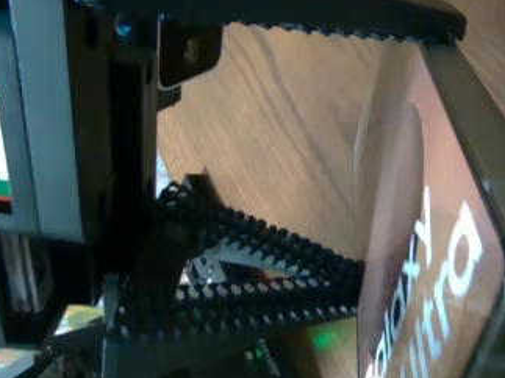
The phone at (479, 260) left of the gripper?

No.

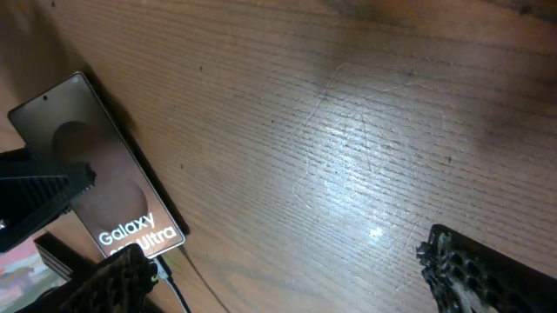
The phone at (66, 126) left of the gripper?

Yes.

